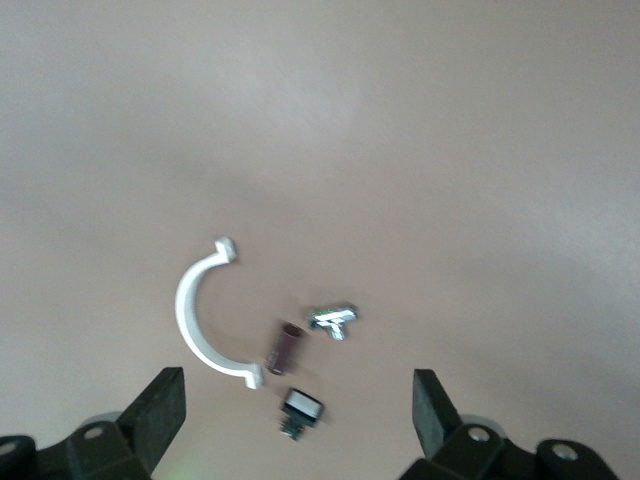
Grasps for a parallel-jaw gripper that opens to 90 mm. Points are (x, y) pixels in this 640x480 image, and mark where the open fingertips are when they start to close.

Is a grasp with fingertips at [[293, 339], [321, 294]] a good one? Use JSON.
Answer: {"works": false, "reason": "slips"}

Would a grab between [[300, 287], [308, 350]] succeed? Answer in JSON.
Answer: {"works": false, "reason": "slips"}

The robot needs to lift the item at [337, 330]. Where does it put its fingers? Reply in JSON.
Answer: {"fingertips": [[310, 300], [355, 331]]}

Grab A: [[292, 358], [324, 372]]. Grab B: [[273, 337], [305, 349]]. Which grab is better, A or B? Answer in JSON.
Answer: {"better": "B", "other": "finger_hits_object"}

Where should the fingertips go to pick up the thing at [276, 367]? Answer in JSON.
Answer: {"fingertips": [[271, 338], [302, 355]]}

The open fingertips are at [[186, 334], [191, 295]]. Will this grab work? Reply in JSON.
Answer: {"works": false, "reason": "finger_hits_object"}

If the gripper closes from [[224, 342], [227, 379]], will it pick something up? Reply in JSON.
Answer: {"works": true}

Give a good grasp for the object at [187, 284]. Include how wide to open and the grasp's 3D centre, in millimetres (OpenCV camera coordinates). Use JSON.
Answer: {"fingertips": [[171, 318], [206, 312]], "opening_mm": 58, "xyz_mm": [-184, 98, 531]}

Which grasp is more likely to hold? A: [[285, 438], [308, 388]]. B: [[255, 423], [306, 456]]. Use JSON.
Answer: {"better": "A", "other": "misses"}

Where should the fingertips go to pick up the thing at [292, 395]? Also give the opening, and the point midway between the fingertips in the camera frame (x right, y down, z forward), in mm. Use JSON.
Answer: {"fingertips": [[277, 408], [332, 418]], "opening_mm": 77, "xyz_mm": [-24, 223, 508]}

